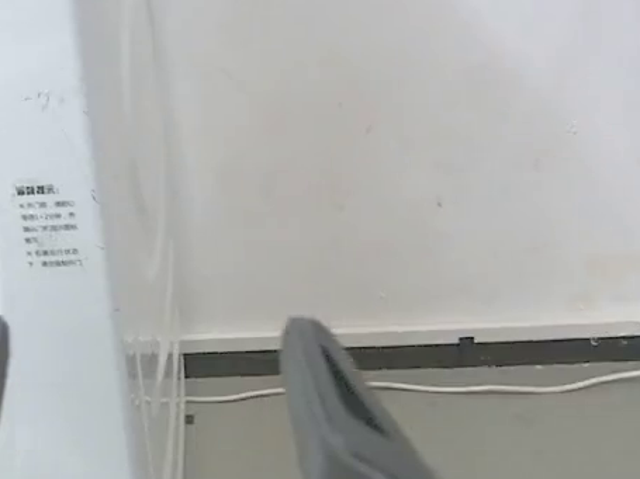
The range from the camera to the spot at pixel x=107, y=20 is 37.9cm.
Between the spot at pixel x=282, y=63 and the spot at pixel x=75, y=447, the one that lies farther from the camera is the spot at pixel x=282, y=63.
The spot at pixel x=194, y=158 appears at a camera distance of 88.8cm.
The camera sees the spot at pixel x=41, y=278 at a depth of 34.6cm.
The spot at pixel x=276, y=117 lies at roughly 88.5cm from the camera.
